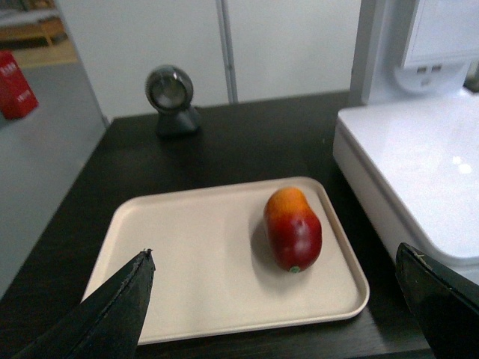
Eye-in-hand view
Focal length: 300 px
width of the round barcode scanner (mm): 80
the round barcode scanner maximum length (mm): 133
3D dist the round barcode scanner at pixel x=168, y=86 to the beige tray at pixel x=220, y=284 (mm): 397
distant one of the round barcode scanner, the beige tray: round barcode scanner
